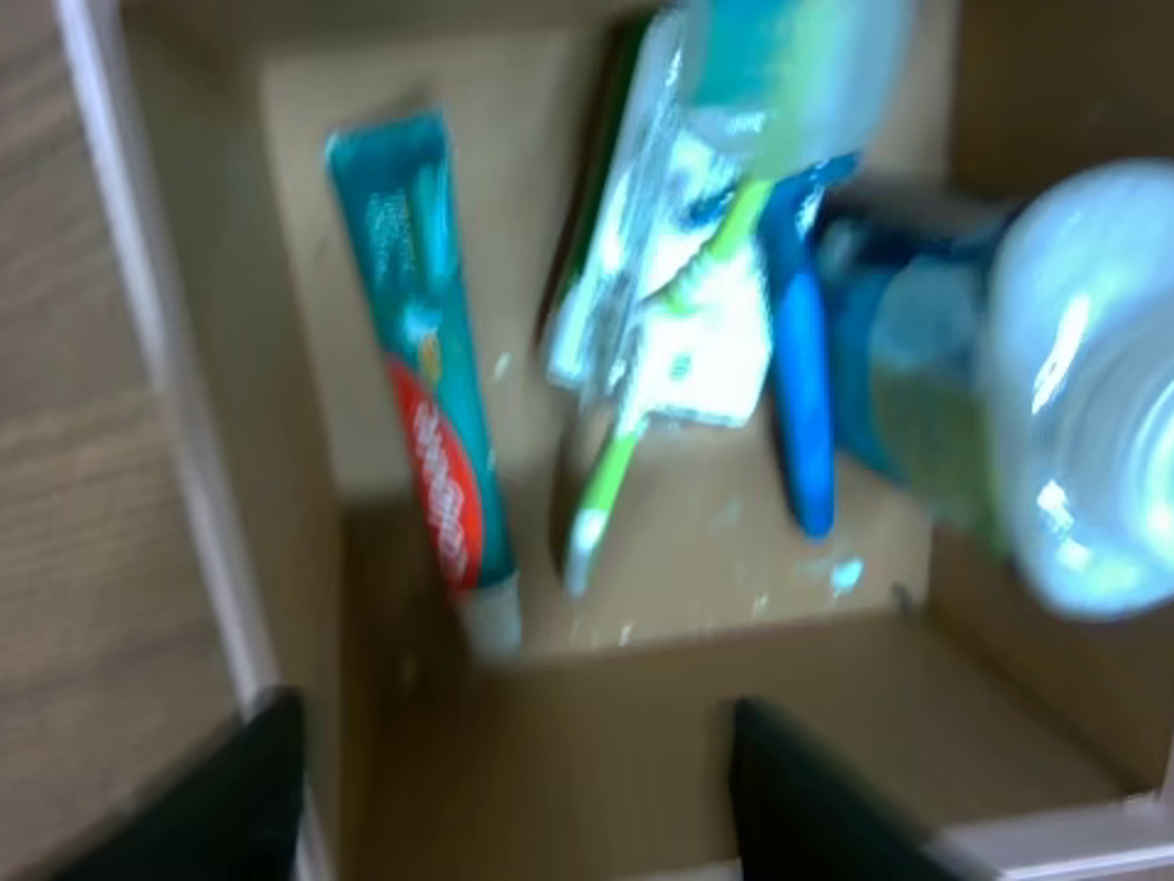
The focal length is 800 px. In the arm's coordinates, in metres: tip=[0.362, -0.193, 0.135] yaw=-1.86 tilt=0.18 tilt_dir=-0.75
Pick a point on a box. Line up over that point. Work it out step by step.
Box: at (1035, 725)
Spot straight below the gripper: (485, 433)
Offset right in the image ≈ 0.140 m
Offset up in the image ≈ -0.068 m
Image right, in the arm's axes = (cos(yaw), sin(yaw)) = (cos(-1.86), sin(-1.86)) = (-0.285, -0.958)
Image up, in the arm's axes = (-sin(yaw), cos(yaw)) = (0.958, -0.285)
Move = offset right * image right + offset up * image up = 0.140 * (-0.285, -0.958) + (-0.068) * (0.958, -0.285) = (-0.105, -0.115) m
New position = tip + move = (0.362, -0.193) + (-0.105, -0.115) = (0.257, -0.308) m
Length of the move = sqrt((-0.105)^2 + (-0.115)^2) = 0.156 m
Lined up to begin with (within 0.02 m)? 0.156 >= 0.02, so no
